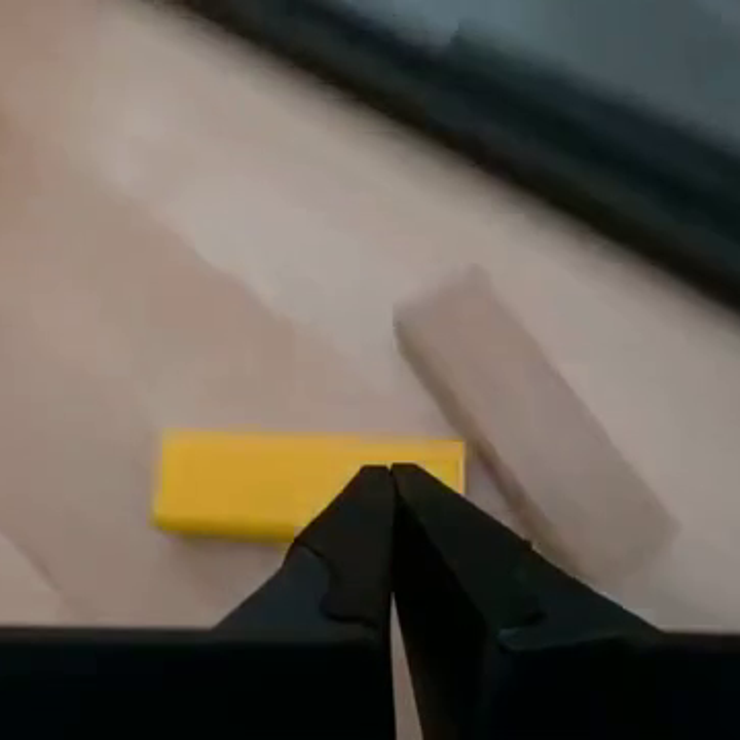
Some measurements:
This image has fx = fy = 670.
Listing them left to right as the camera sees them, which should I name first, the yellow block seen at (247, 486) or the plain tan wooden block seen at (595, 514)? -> the yellow block
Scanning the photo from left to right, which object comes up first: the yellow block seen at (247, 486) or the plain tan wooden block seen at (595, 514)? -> the yellow block
